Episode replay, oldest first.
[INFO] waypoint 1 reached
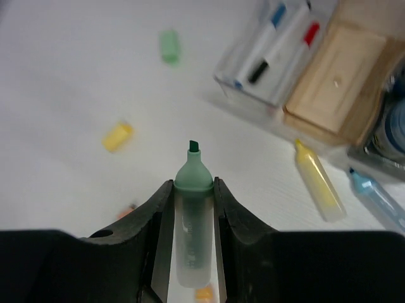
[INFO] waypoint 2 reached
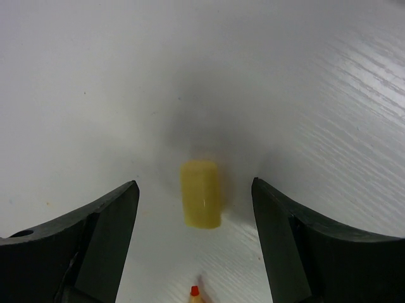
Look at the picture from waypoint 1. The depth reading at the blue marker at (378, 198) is 11.2 in.
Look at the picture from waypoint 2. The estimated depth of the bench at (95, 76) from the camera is 7.0 in.
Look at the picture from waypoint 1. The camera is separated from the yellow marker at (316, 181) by 11.8 in.
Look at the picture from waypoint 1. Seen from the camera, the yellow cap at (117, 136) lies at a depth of 14.4 in.
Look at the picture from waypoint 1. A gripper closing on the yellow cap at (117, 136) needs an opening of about 1.1 in.
